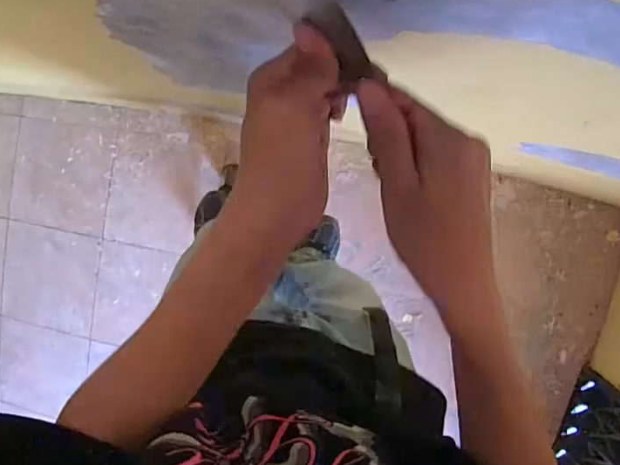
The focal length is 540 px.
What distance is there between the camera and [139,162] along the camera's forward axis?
181.1 centimetres

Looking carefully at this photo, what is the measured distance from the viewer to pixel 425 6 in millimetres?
261

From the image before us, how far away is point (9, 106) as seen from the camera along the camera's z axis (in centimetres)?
174.6

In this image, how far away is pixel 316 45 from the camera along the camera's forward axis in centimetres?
27.5

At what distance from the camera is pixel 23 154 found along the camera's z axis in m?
1.76
